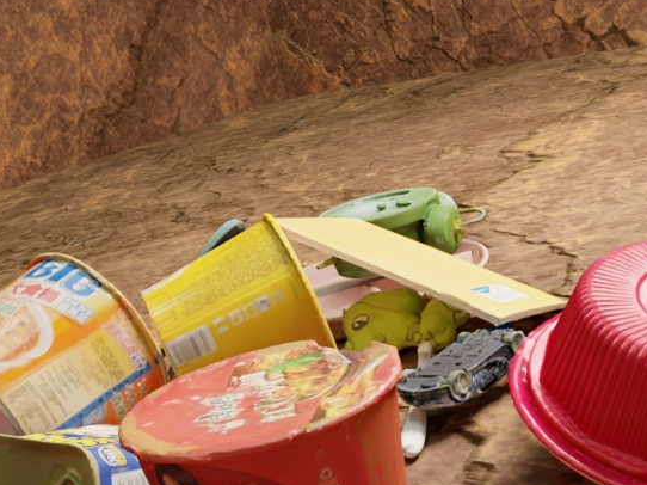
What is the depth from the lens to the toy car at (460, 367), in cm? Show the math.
Edges: (411, 407), (517, 329)
Real span across the view ~ 8.6 cm
Apparent span = sqrt((517 - 411)**2 + (407 - 329)**2) = 132 px
Focal length ~ 1100 px
Distance = focal length * real span / apparent span = 1100 * 8.6 / 132 = 71.7 cm
